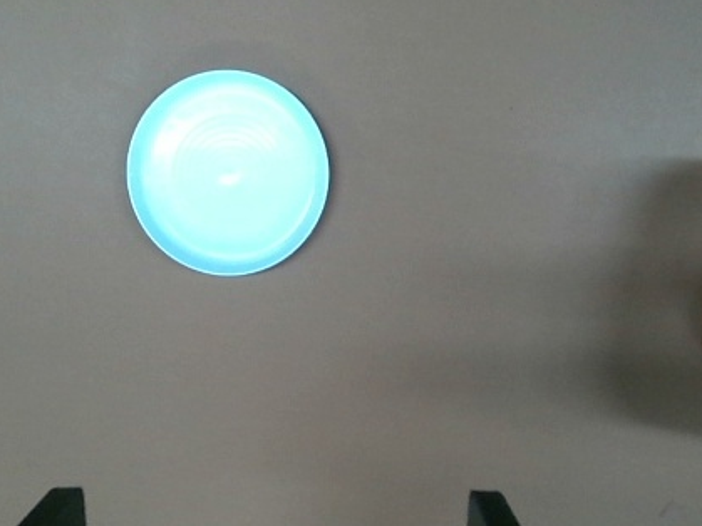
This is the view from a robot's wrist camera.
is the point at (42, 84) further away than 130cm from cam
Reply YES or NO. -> NO
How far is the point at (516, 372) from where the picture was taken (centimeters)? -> ~62.9cm
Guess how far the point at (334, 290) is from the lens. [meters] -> ~0.619m
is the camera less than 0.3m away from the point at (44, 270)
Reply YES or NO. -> NO
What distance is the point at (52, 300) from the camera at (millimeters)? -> ~617mm
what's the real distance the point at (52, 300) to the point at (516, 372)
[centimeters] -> ~45.5cm
